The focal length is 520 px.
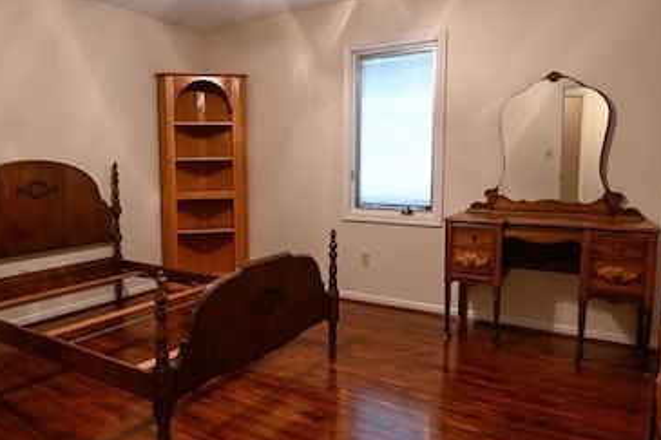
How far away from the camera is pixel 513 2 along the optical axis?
3.73 m

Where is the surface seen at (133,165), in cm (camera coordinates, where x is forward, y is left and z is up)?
(457, 178, 49)

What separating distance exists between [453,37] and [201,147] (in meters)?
2.49

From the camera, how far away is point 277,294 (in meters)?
2.76

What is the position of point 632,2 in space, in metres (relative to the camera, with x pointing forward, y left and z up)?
(3.37, -1.91, 1.38)

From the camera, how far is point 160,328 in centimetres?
209

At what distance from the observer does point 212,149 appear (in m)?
4.93

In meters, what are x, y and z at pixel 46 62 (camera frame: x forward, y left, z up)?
(3.84, 2.17, 1.20)

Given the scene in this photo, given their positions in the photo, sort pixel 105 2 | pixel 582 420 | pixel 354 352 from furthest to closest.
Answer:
pixel 105 2
pixel 354 352
pixel 582 420

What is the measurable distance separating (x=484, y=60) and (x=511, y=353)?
2.10 meters

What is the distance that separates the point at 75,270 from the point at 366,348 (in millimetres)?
2345

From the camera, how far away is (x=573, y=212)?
3619 mm

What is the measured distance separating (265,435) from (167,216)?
2.81 meters

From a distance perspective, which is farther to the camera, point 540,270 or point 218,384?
point 540,270

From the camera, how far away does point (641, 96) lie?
341 cm

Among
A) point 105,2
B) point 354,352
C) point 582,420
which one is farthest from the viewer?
point 105,2

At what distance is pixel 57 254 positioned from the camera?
397 cm

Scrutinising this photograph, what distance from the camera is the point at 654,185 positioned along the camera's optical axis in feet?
11.2

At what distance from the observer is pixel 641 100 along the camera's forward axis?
134 inches

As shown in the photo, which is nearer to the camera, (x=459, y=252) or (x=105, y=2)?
(x=459, y=252)

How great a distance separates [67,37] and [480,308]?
3844 millimetres

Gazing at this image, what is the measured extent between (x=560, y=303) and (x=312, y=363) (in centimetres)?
184

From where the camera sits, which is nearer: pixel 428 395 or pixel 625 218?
pixel 428 395
